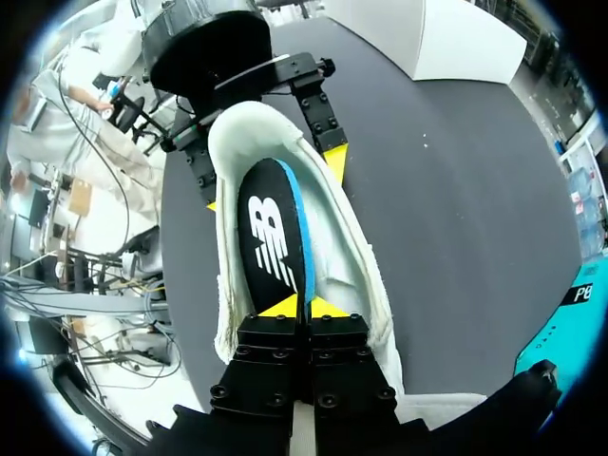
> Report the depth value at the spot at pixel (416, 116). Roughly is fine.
0.19 m.
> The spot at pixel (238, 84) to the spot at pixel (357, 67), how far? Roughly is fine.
0.23 m.
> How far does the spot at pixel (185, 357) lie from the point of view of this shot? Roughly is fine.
0.18 m.
